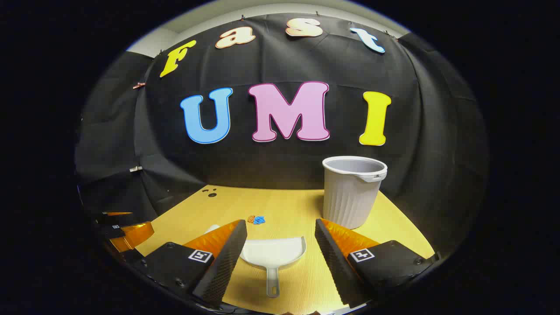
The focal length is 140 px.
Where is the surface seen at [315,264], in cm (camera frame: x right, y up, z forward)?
(9.5, -31.8, 27.3)

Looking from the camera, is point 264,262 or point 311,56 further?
point 311,56

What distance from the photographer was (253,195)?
70.1 cm

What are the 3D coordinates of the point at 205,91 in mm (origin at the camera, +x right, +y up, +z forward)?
(-411, 432, 593)

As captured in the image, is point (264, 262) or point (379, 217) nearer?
point (264, 262)

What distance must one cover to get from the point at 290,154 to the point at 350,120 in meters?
0.36

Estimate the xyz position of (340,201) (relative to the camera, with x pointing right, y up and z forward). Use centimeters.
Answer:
(18.1, -14.0, 38.3)

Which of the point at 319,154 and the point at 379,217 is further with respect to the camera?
the point at 319,154

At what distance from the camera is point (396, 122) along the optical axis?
54.2cm

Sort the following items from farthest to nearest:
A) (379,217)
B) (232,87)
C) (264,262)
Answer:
(232,87) > (379,217) > (264,262)

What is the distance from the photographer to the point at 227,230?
0.11m

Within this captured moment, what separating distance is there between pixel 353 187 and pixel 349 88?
537mm

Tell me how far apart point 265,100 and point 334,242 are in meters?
0.66

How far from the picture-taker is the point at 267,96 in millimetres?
587

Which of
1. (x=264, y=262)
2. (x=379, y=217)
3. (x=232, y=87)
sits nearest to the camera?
(x=264, y=262)

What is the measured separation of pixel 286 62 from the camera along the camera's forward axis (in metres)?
0.52

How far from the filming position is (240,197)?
67.4 cm

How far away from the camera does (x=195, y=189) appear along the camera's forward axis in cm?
77.5

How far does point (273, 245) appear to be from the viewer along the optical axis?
353mm

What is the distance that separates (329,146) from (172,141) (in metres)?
0.94

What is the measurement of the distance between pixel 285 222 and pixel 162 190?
816 mm

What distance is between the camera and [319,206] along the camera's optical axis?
0.58m

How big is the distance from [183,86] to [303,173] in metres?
0.93
